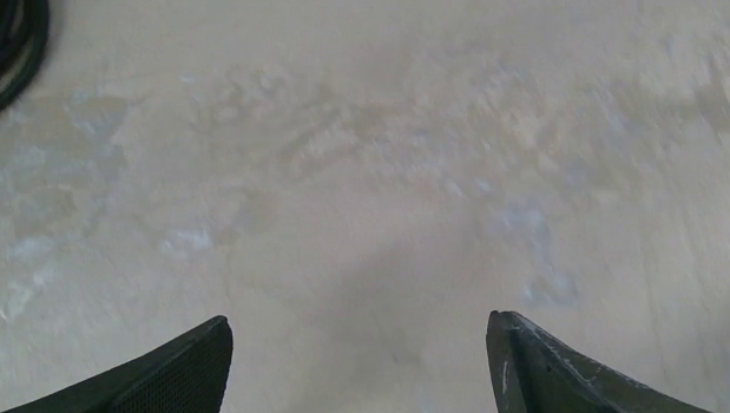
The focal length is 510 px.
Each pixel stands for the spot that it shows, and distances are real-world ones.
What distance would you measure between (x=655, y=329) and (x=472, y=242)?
0.10m

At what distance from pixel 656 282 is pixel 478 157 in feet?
0.35

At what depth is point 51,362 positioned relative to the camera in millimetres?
229

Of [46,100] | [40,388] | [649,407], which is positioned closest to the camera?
[649,407]

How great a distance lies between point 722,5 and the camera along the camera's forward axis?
11.15 inches

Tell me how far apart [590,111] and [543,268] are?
0.09 m

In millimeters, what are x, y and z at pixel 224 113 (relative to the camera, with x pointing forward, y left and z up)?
(261, 70, 46)

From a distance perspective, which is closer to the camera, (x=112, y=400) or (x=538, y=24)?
(x=112, y=400)

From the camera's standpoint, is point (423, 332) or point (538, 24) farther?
point (538, 24)

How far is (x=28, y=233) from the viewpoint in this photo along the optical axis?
0.24 m

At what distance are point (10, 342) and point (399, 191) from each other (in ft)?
0.62

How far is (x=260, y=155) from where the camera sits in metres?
0.26

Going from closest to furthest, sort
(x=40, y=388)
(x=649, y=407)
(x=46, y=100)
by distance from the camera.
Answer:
(x=649, y=407) → (x=40, y=388) → (x=46, y=100)

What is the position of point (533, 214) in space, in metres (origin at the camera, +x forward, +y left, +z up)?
(0.249, -0.085, -0.004)

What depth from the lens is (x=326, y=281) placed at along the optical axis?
24.0cm

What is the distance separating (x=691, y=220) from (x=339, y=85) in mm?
194

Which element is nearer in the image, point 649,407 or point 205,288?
point 649,407

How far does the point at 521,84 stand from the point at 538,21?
0.130 feet

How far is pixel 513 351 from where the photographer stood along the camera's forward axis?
11.8 cm

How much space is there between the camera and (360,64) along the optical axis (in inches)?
10.60

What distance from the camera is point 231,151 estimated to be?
25.6 centimetres

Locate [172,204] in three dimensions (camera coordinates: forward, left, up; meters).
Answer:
(0.248, 0.092, 0.001)

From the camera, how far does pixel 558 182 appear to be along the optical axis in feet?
0.83
